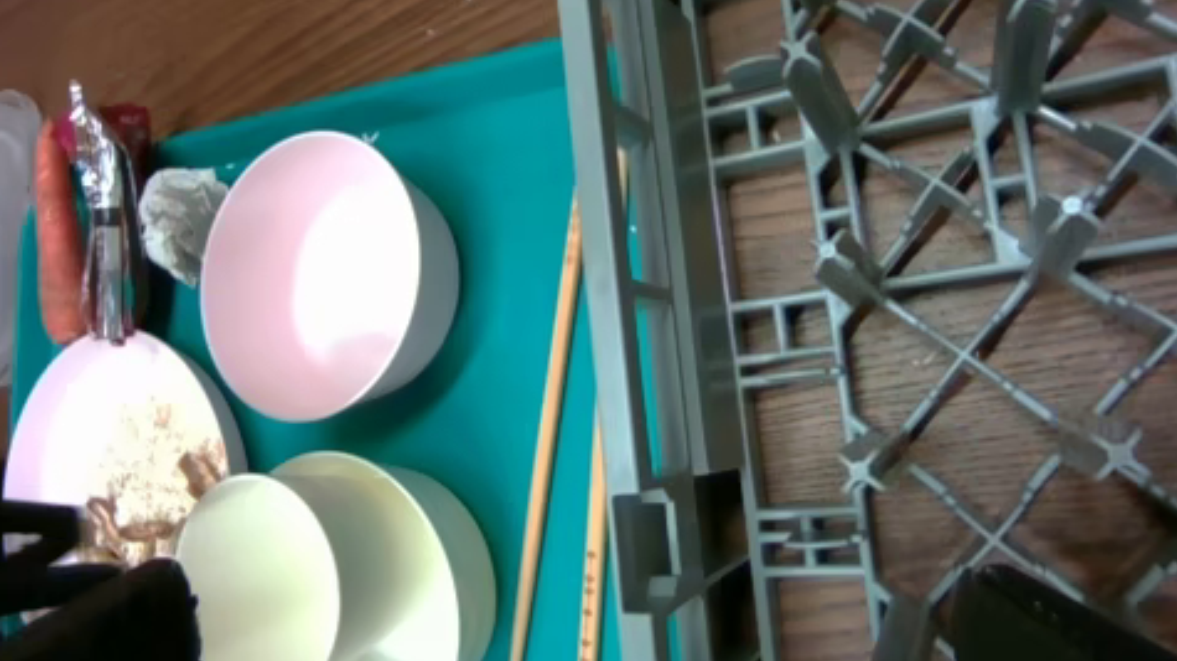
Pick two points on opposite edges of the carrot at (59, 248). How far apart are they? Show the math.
Actual span: about 11.9 cm
Opposite edges: (56, 137), (63, 342)
Span in the image = sqrt((63 - 56)^2 + (342 - 137)^2) = 205 px
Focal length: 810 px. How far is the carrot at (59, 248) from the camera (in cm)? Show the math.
Depth = focal length * actual span / span in the image = 810 * 11.9 / 205 = 47.0 cm
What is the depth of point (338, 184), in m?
0.36
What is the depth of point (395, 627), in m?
0.28
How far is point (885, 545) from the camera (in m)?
0.26
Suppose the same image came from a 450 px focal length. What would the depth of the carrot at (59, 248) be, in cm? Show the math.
Depth = focal length * actual span / span in the image = 450 * 11.9 / 205 = 26.1 cm
